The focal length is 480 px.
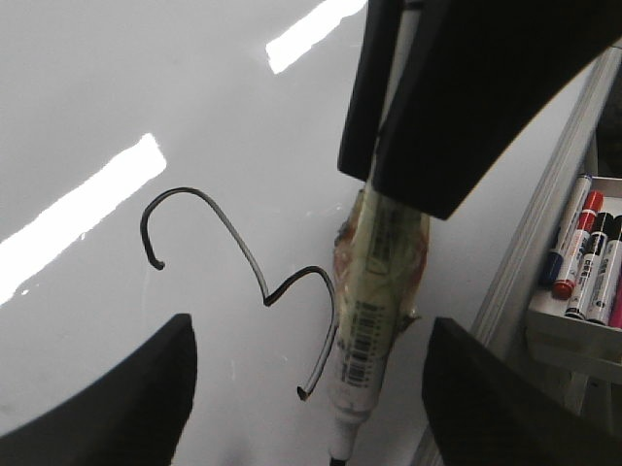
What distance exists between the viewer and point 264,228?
0.702ft

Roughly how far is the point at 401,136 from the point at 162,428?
0.251 feet

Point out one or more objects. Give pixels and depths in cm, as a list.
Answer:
- marker [374, 292]: 12.6 cm

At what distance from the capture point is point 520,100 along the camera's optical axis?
0.098 meters

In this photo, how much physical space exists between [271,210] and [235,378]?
75 mm

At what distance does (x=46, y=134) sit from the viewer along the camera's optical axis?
0.664 ft

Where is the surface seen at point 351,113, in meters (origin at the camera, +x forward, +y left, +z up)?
(0.138, -0.011, 0.029)

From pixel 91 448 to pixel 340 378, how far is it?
0.084m

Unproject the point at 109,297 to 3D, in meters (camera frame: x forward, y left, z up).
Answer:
(0.180, 0.075, -0.031)

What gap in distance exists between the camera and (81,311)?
0.175m

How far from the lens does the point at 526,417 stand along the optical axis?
0.244 ft

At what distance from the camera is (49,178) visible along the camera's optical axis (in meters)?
0.194

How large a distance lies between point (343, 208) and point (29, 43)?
0.163 metres

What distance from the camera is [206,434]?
16.8 centimetres

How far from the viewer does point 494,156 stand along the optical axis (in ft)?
0.346

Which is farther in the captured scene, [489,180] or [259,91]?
[489,180]

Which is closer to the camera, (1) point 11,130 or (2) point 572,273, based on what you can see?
(1) point 11,130

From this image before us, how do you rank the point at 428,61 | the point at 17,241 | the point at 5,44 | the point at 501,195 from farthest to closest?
1. the point at 501,195
2. the point at 5,44
3. the point at 17,241
4. the point at 428,61
